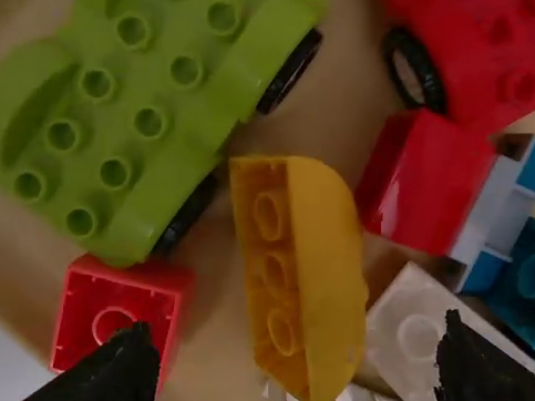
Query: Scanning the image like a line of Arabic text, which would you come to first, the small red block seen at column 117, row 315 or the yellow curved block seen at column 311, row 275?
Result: the yellow curved block
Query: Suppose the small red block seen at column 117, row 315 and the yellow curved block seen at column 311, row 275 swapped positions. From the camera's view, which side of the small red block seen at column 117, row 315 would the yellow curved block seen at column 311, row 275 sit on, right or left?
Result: left
